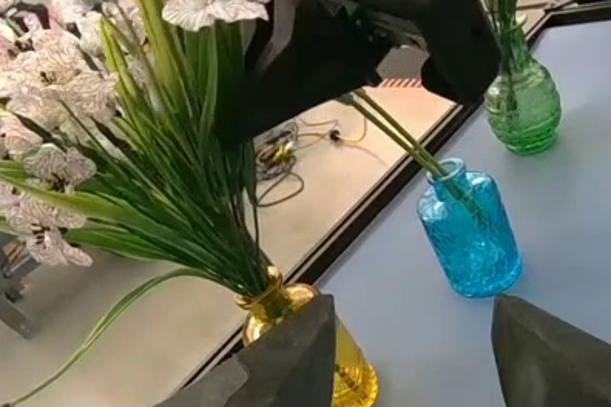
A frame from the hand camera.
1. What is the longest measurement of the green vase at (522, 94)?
4.5 inches
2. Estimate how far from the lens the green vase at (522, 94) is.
19.3 inches
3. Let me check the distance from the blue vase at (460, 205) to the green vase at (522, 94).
7.4 inches
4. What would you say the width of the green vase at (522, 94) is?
2.7 inches
